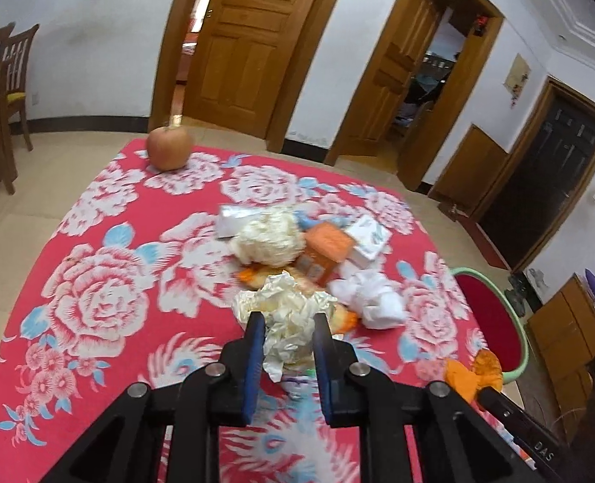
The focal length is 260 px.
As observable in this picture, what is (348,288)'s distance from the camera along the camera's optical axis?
0.252 m

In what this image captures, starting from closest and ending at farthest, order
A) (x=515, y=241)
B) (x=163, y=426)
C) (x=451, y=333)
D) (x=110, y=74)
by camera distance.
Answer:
(x=163, y=426) < (x=451, y=333) < (x=110, y=74) < (x=515, y=241)

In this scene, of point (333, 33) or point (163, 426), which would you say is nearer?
point (163, 426)

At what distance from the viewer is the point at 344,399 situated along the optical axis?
0.067 meters

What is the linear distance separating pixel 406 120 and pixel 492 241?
208.5 cm

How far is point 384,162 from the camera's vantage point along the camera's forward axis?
102.12 inches

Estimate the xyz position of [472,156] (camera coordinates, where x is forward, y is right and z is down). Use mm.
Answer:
(2029, 1698, -836)

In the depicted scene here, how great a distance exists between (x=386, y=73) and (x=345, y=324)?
2305 mm

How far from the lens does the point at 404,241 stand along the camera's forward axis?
0.398m

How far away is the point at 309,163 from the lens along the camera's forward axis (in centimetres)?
187.9

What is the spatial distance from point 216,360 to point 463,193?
290.4 cm

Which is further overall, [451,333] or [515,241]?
[515,241]

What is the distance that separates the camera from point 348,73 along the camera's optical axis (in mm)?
1489

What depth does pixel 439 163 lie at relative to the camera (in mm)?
2116

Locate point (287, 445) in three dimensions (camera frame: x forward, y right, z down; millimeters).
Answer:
(141, -6, 141)

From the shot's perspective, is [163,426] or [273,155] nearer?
[163,426]

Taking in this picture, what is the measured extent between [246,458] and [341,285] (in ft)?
0.600

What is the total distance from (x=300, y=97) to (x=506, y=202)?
7.843 ft

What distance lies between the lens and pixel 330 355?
0.086m

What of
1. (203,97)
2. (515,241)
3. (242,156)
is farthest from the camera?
(515,241)

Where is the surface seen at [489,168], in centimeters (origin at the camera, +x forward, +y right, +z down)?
(211.4, 200.7, -78.4)

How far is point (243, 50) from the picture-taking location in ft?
5.004

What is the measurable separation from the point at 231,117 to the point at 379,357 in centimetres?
206.9
